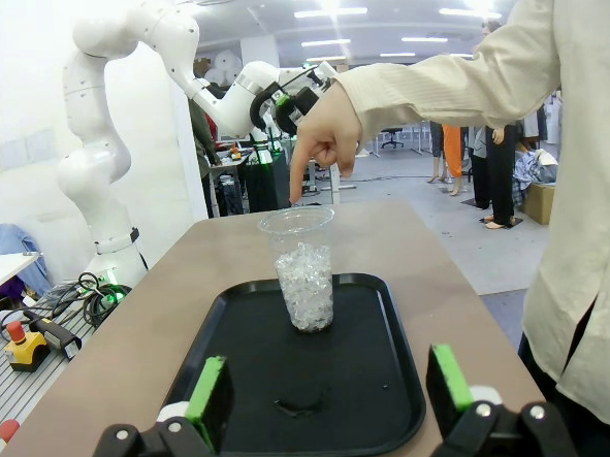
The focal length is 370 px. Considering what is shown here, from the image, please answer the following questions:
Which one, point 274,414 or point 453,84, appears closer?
point 274,414

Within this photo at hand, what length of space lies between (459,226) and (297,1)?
340.3 cm

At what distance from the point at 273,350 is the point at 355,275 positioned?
0.649 feet

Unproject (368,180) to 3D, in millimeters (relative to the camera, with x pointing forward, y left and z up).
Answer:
(5101, -895, 682)

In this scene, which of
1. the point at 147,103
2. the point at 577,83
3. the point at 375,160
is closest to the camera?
the point at 577,83

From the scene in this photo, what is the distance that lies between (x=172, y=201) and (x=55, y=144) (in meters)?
0.890

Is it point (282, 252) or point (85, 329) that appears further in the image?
point (85, 329)

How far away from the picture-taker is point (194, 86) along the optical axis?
76.3 cm

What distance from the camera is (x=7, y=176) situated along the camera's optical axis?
190.2 centimetres

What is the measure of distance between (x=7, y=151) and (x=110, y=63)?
40.96 inches

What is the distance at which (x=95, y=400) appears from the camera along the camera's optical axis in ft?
1.194

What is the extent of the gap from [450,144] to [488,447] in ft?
14.199

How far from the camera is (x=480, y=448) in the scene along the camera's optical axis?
0.075 metres

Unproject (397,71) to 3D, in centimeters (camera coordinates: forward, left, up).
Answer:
(41.1, -11.2, 19.0)

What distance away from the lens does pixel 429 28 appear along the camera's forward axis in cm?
519.4

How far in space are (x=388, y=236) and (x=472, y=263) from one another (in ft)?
6.496

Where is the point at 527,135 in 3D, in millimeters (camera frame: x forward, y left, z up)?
(3774, -2654, 1128)

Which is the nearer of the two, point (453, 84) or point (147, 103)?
point (453, 84)

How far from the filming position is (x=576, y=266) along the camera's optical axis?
345mm

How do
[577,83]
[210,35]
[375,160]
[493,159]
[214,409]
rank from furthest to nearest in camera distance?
[375,160] > [210,35] > [493,159] > [577,83] > [214,409]

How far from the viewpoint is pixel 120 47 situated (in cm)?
70.1

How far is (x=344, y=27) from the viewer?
5.209 metres

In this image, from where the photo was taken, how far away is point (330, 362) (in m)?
0.407
